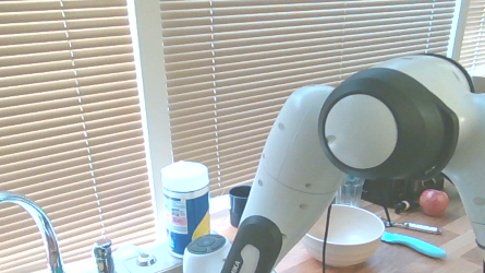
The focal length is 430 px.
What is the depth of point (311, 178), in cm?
52.4
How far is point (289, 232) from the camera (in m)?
0.557
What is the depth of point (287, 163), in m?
0.528
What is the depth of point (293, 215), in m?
0.553
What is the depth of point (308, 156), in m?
0.511
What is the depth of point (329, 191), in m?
0.552
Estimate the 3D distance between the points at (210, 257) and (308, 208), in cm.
21.7
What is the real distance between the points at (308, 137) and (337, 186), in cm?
8.5
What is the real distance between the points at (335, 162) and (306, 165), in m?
0.034
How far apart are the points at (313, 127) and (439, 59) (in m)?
0.144
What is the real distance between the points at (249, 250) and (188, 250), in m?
0.187
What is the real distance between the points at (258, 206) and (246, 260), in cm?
7.3
